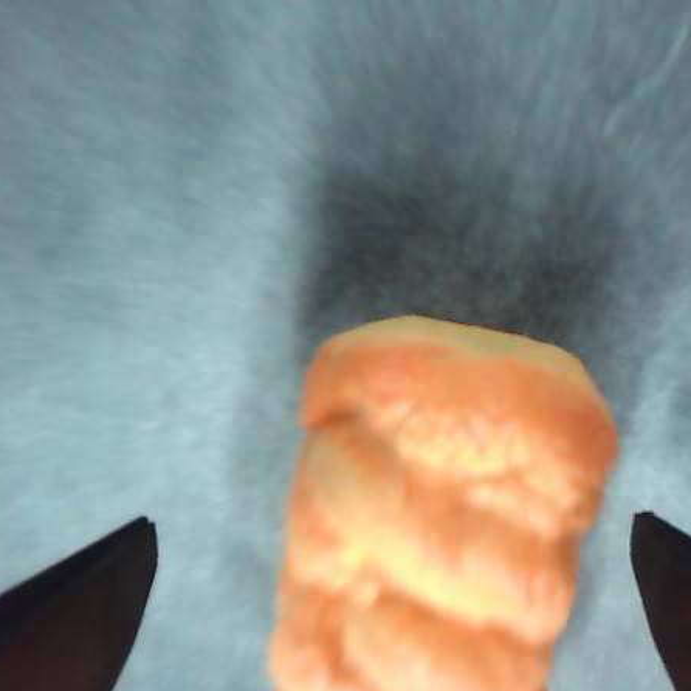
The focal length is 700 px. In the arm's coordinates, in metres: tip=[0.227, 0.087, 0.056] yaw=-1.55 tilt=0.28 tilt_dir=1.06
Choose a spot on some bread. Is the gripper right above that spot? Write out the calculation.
Bread: at (436, 527)
Spot straight below the gripper: (399, 537)
Error right in the picture ≈ 0.009 m
Error up in the picture ≈ 0.010 m
Picture right, in the arm's axes = (cos(yaw), sin(yaw)) = (cos(-1.55), sin(-1.55)) = (0.021, -1.000)
Picture up, in the arm's axes = (-sin(yaw), cos(yaw)) = (1.000, 0.021)
Move = error right · picture right + error up · picture up = 0.009 · (0.021, -1.000) + 0.010 · (1.000, 0.021) = (0.010, -0.009) m
Goal = tip + move = (0.227, 0.087) + (0.010, -0.009) = (0.237, 0.078) m
Distance to move = √(0.010² + (-0.009)²) = 0.013 m
Lined up (within 0.02 m)? 0.013 < 0.02, so yes
